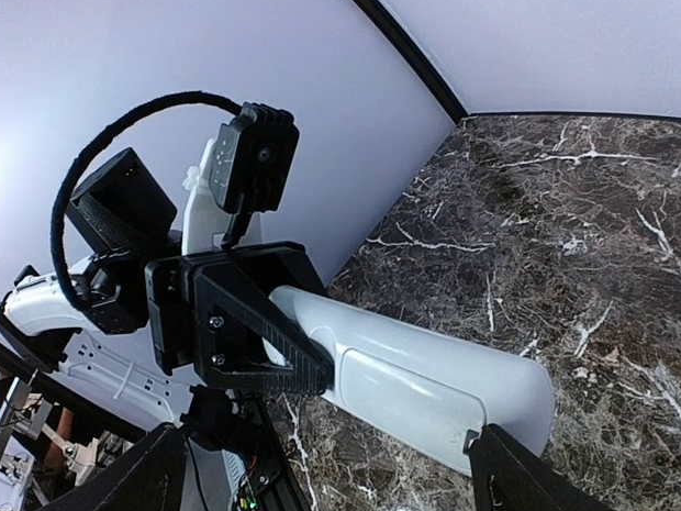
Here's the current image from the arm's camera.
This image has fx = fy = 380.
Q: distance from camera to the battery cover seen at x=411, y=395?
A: Roughly 0.113 m
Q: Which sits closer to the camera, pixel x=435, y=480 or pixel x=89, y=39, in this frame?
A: Pixel x=435, y=480
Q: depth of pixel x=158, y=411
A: Roughly 0.448 m
